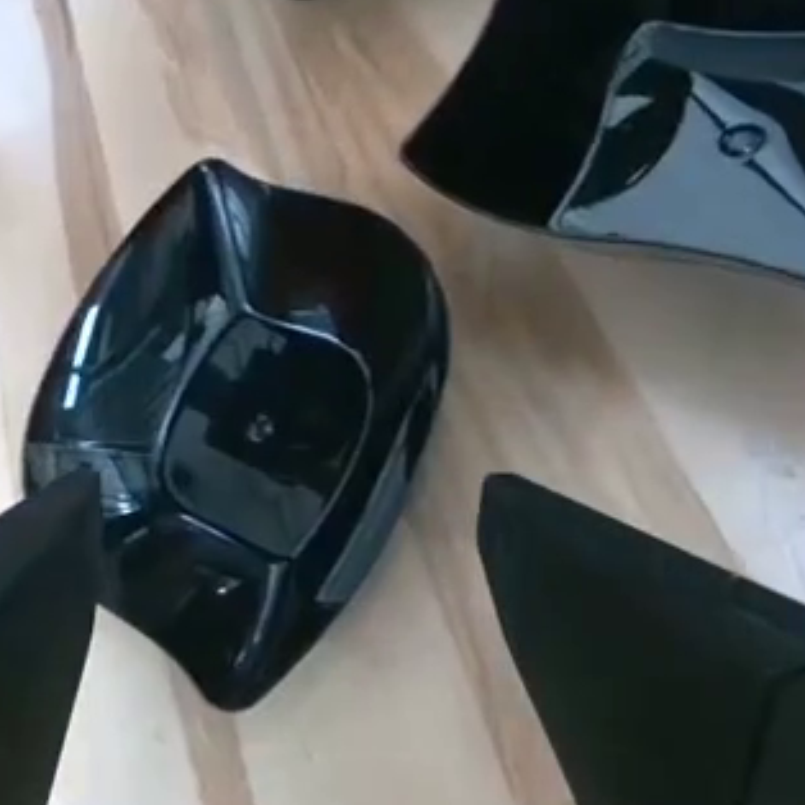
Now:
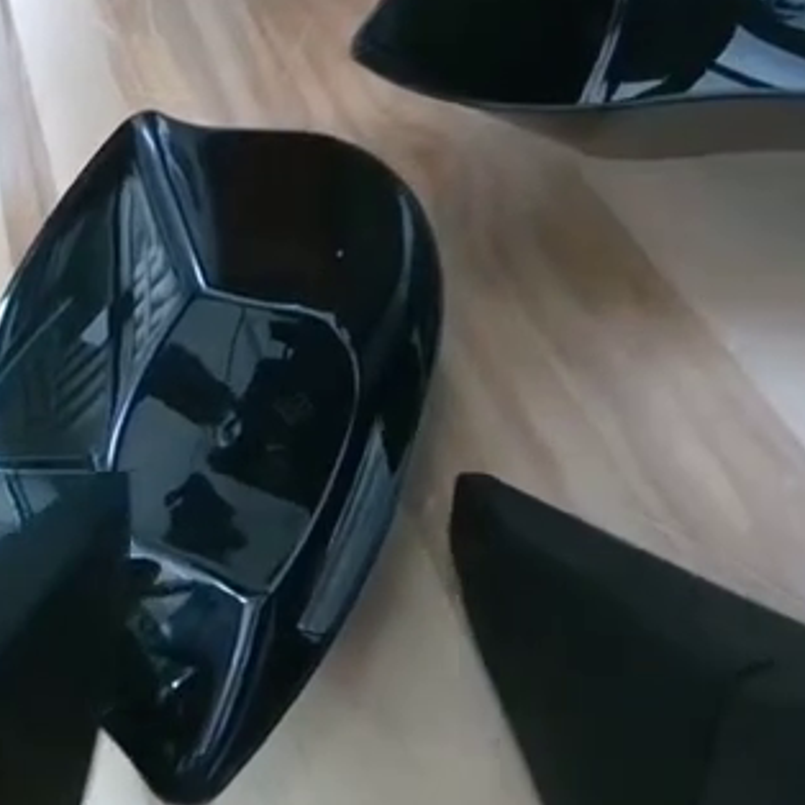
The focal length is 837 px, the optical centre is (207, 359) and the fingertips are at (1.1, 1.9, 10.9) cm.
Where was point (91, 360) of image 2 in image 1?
[166, 371]
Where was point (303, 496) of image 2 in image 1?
[321, 487]
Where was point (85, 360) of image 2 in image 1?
[163, 371]
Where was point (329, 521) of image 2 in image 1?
[355, 513]
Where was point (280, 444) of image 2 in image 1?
[305, 445]
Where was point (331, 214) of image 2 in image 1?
[366, 273]
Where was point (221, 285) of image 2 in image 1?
[264, 310]
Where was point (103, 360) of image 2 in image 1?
[173, 371]
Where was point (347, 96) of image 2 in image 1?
[377, 160]
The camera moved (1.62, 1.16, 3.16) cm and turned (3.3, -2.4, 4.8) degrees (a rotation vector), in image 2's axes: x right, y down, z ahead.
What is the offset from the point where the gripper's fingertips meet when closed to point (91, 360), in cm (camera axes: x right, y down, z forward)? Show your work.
Same point in image 1: (166, 371)
Lens distortion: small
With the camera's turn undone = (166, 371) rotated by (-3.3, 2.4, -4.8) degrees = (204, 421)
Shift in x = 204 - 91 = 113 px
Pixels from centre = 204 - 207 = -3 px
Depth = (focal length * move right - pixels from centre * move ahead) / shift = (837 * 1.62 - (-3) * 3.16) / 113 = (1355.94 - (-9.48)) / 113 = 1365.42 / 113 = 12.1 cm
Right of the camera = (x - centre x) * depth / focal length = (91 - 207) * 12.1 / 837 = -1.7 cm
Down from the camera = (y - centre y) * depth / focal length = (360 - 359) * 12.1 / 837 = 0.0 cm
From the fingertips = (right, down, depth) - fingertips = (-1.7, 0.0, 12.1) - (1.1, 1.9, 10.9) = (-2.8, -1.9, 1.2) cm
If I closed now, would that point be between the fingertips? no
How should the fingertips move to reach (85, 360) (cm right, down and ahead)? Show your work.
Same point in image 1: (163, 371)
Lens distortion: small
With the camera's turn undone = (163, 371) rotated by (-3.3, 2.4, -4.8) degrees = (201, 421)
Shift in x = 201 - 85 = 116 px
Pixels from centre = 201 - 207 = -6 px
Depth = (focal length * move right - pixels from centre * move ahead) / shift = (837 * 1.62 - (-6) * 3.16) / 116 = (1355.94 - (-18.96)) / 116 = 1374.9 / 116 = 11.9 cm
Right of the camera = (x - centre x) * depth / focal length = (85 - 207) * 11.9 / 837 = -1.7 cm
Down from the camera = (y - centre y) * depth / focal length = (360 - 359) * 11.9 / 837 = 0.0 cm
From the fingertips = (right, down, depth) - fingertips = (-1.7, 0.0, 11.9) - (1.1, 1.9, 10.9) = (-2.8, -1.9, 1.0) cm
If I closed now, would that point be between the fingertips? no
